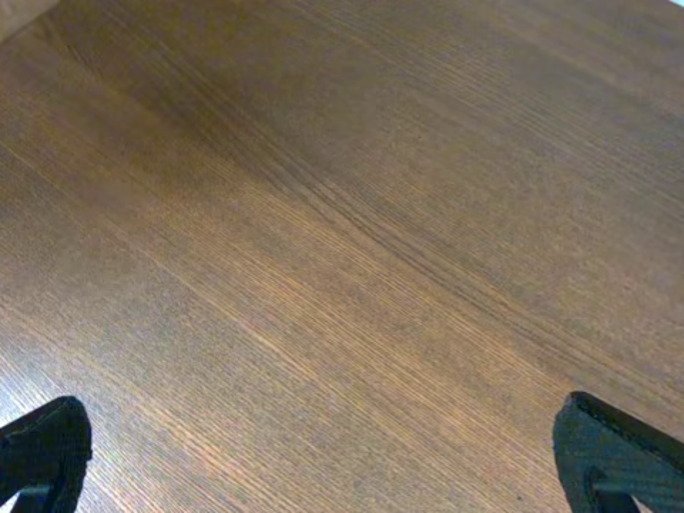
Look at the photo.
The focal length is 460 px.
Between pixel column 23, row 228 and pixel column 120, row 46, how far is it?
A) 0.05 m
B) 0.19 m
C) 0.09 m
B
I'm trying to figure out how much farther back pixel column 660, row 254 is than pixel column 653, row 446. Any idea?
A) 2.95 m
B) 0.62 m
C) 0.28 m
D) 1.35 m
C
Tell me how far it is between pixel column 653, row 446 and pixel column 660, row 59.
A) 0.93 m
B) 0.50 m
B
